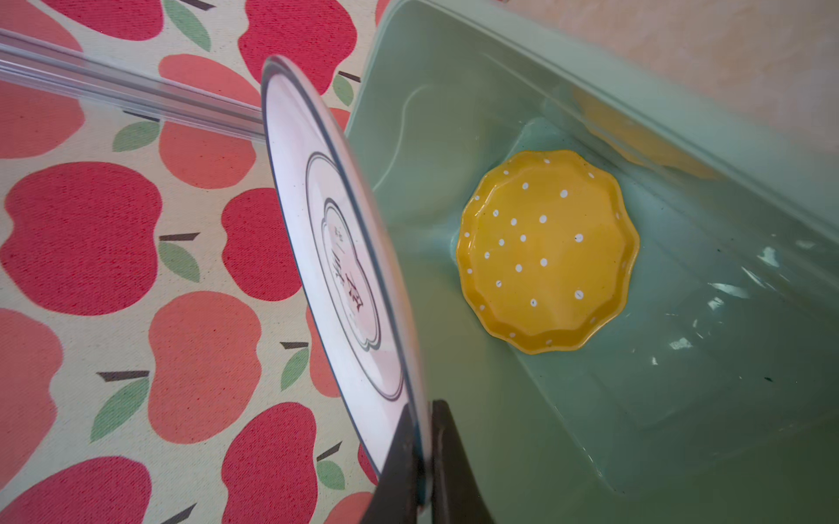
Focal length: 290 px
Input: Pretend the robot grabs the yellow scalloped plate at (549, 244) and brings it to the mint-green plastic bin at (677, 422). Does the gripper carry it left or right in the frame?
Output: right
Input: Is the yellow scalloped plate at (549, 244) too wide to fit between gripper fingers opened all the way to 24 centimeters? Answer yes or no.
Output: no
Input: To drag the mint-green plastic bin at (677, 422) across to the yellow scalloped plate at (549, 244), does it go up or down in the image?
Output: up
